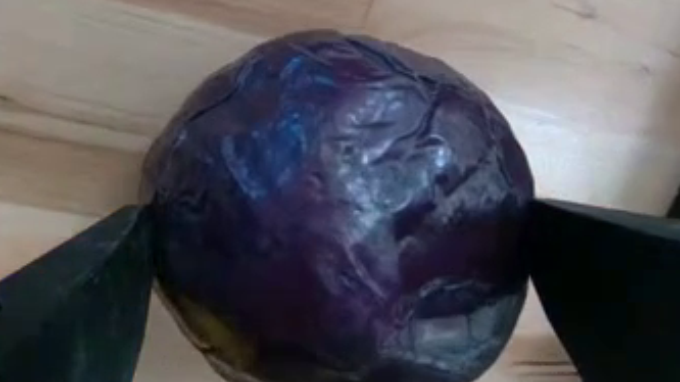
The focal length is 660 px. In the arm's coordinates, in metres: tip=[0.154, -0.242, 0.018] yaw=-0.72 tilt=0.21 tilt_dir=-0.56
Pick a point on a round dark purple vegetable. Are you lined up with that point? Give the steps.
Round dark purple vegetable: at (342, 217)
Spot straight below the gripper: (344, 228)
Error right in the picture ≈ -0.006 m
Error up in the picture ≈ 0.012 m
Picture right, in the arm's axes = (cos(yaw), sin(yaw)) = (cos(-0.72), sin(-0.72)) = (0.752, -0.659)
Picture up, in the arm's axes = (-sin(yaw), cos(yaw)) = (0.659, 0.752)
Move = error right × picture right + error up × picture up = -0.006 × (0.752, -0.659) + 0.012 × (0.659, 0.752) = (0.003, 0.013) m
Target = tip + move = (0.154, -0.242) + (0.003, 0.013) = (0.157, -0.229) m
Distance to move = √(0.003² + 0.013²) = 0.013 m
Lined up (within 0.02 m)? 0.013 < 0.02, so yes
